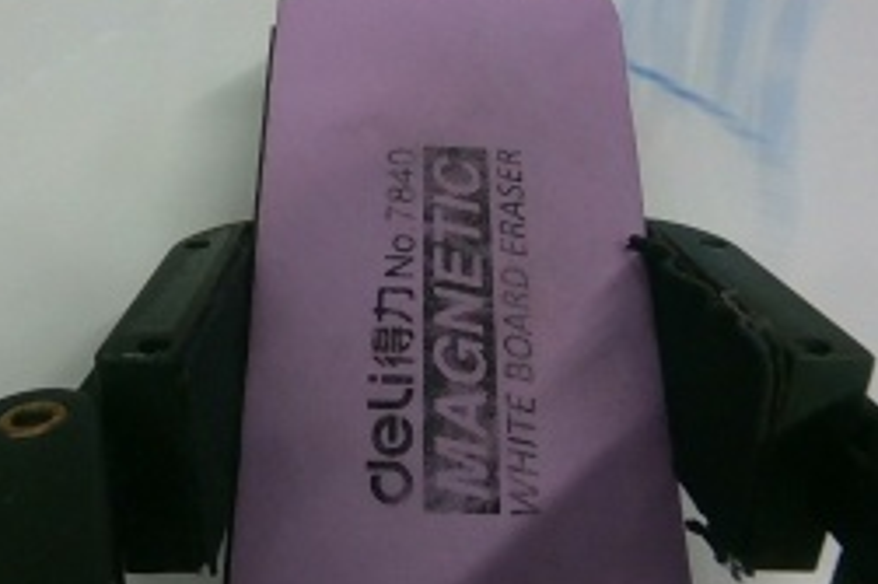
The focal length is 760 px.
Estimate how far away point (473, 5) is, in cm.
9.8
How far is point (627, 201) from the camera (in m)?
0.088
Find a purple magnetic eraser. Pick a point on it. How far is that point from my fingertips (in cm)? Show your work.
Where the fingertips would meet: at (443, 299), depth: about 11.2 cm
Purple magnetic eraser: at (459, 543), depth: about 7.5 cm
Ahead = object depth - fingertip depth = 7.5 - 11.2 = -3.7 cm
Right of the fingertips: about -0.2 cm
Down from the fingertips: about 2.2 cm
Distance = sqrt(ahead^2 + right^2 + down^2) = sqrt((-3.7)^2 + (-0.2)^2 + 2.2^2) = 4.3 cm
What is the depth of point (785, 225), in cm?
12.7
